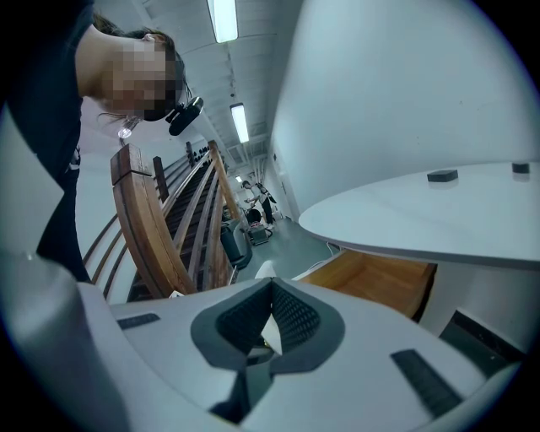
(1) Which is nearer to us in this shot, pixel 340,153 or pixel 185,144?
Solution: Pixel 340,153
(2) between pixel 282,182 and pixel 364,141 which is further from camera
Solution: Pixel 282,182
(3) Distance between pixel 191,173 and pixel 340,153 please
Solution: Around 4.4 ft
